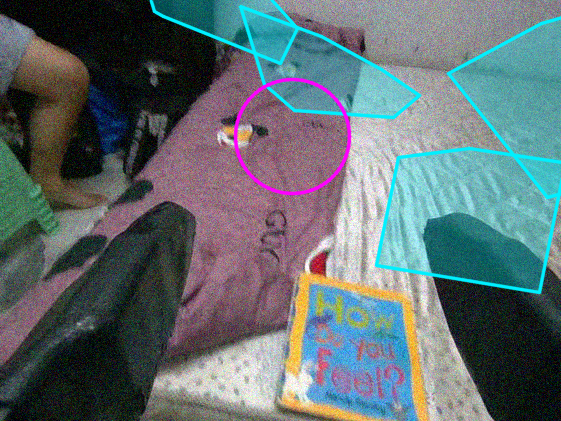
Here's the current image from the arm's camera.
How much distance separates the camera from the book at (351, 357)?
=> approx. 43.2 cm
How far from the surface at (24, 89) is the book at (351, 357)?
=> approx. 100.7 cm
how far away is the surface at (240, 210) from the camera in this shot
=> approx. 62.9 cm
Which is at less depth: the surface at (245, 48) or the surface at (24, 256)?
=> the surface at (24, 256)
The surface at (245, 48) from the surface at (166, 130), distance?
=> approx. 43.4 cm
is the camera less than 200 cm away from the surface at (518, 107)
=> yes
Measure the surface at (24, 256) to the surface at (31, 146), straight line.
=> approx. 32.1 cm
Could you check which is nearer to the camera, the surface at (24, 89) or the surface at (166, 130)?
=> the surface at (24, 89)
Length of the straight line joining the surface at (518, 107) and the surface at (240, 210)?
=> approx. 101.1 cm
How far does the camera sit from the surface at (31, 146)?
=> approx. 101.8 cm
